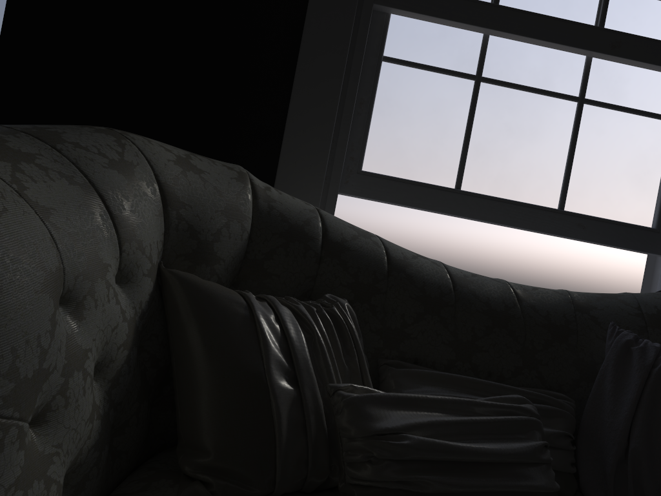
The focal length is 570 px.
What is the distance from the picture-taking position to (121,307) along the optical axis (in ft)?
3.42

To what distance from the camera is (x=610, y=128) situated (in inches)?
90.7

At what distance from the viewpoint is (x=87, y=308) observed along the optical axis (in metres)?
0.90

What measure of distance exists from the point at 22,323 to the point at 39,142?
0.43 metres

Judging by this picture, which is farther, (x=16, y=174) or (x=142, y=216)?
(x=142, y=216)

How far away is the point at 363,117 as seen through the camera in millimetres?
2214

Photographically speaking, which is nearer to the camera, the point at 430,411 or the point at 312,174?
the point at 430,411

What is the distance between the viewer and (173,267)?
4.19 ft

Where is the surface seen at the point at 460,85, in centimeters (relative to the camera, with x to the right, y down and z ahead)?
(51, -69, 226)

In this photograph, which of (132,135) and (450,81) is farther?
(450,81)

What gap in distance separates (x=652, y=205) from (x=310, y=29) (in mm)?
1531

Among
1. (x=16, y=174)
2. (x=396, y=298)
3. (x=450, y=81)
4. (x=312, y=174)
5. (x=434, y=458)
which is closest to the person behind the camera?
(x=16, y=174)

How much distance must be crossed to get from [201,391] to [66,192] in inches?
17.3

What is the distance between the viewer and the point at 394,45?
2245mm

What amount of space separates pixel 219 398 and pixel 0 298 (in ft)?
1.66

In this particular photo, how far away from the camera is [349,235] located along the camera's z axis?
1.64 metres

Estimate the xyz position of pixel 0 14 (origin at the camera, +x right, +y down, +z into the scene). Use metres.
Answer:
(-1.45, -1.07, 2.51)

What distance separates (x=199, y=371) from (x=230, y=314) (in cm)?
13

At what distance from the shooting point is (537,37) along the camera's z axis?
7.22 ft

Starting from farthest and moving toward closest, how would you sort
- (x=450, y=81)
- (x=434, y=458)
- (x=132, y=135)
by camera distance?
(x=450, y=81) > (x=132, y=135) > (x=434, y=458)

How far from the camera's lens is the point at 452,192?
2.24m

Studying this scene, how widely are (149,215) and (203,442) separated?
46 cm

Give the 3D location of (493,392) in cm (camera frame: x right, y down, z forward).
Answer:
(42, 34, 148)
